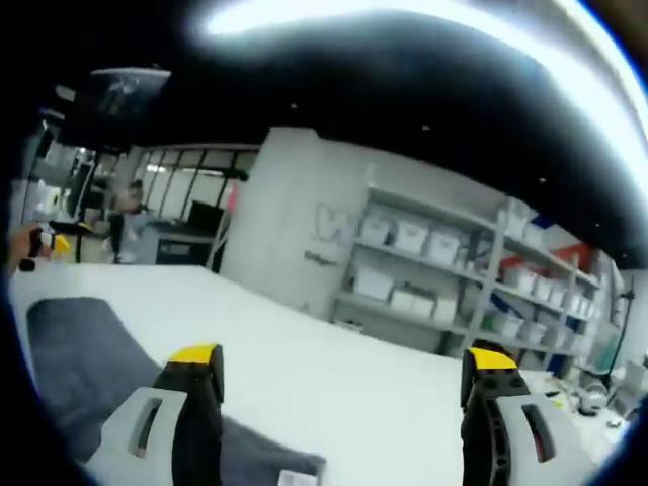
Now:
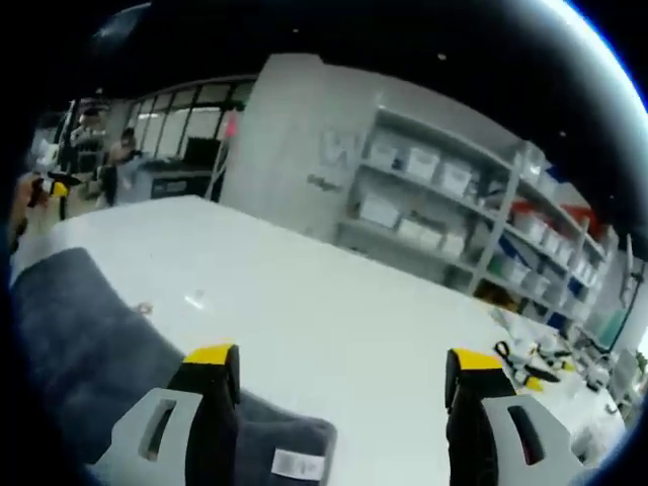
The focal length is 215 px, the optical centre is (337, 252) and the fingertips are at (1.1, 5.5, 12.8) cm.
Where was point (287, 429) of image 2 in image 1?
[285, 459]
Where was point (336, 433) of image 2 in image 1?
[325, 463]
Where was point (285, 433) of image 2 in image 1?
[284, 462]
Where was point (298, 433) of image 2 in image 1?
[294, 462]
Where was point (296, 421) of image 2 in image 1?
[293, 454]
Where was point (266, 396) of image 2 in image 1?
[271, 435]
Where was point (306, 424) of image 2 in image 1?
[303, 457]
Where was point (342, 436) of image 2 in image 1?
[333, 467]
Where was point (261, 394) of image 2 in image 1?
[266, 434]
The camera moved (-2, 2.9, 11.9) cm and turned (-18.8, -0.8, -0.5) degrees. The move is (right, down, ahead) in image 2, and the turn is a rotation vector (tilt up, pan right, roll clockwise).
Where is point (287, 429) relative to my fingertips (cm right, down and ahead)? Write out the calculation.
Match in image 1: (285, 459)
Lens distortion: too large to triangulate
Estimated depth ≈ 17.8 cm
Right of the camera ≈ -5.8 cm
Down from the camera ≈ 20.3 cm
Offset = (right, down, depth) − fingertips = (-5.8, 20.3, 17.8) − (1.1, 5.5, 12.8) = (-6.9, 14.8, 5.0) cm
Would closing now pinch that exact spot? no
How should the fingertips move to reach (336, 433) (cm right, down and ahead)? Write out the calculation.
Match in image 1: (325, 463)
Lens distortion: too large to triangulate
Estimated depth ≈ 18.6 cm
Right of the camera ≈ -0.2 cm
Down from the camera ≈ 21.2 cm
Offset = (right, down, depth) − fingertips = (-0.2, 21.2, 18.6) − (1.1, 5.5, 12.8) = (-1.3, 15.7, 5.8) cm
Would closing now pinch that exact spot? no
